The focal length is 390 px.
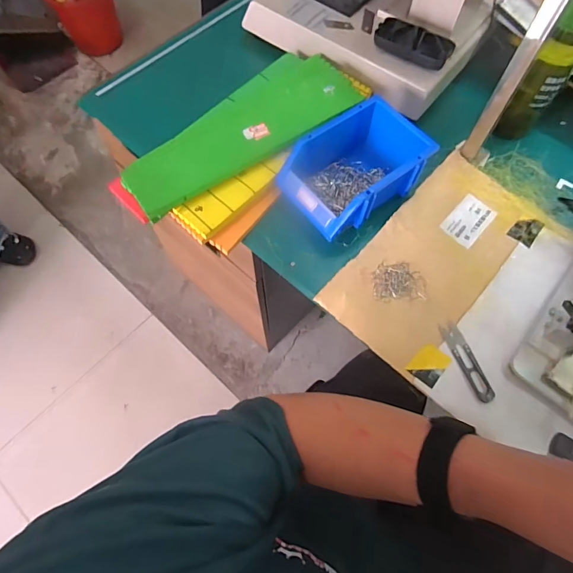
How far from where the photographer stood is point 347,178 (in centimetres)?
56.6

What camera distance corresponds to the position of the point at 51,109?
1.768m

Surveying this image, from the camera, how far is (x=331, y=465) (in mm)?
312

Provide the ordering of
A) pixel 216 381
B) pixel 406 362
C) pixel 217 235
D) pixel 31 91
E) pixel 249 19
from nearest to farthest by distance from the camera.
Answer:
1. pixel 406 362
2. pixel 217 235
3. pixel 249 19
4. pixel 216 381
5. pixel 31 91

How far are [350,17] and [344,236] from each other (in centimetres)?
35.8

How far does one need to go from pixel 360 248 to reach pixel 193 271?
2.848ft

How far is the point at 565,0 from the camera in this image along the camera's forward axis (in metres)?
0.376

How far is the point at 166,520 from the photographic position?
22.8 centimetres

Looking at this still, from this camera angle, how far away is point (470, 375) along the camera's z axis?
462mm

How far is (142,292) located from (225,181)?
0.906 m

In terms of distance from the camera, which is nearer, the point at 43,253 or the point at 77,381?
the point at 77,381

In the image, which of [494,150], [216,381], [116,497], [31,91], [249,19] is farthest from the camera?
[31,91]

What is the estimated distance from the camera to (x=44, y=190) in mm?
1573

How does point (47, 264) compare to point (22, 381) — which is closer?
point (22, 381)

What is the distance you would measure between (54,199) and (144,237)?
48.5 cm

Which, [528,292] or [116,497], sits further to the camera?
[528,292]

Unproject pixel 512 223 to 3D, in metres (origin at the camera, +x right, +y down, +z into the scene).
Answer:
(0.313, -0.088, 0.545)

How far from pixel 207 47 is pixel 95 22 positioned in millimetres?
1527

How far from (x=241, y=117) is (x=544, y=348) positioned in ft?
1.584

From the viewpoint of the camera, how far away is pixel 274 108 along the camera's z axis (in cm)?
55.7

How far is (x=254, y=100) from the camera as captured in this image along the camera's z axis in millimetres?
569

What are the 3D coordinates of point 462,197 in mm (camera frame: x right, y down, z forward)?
(254, -129, 565)

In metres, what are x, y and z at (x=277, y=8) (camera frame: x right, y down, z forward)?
(-0.015, -0.446, 0.630)
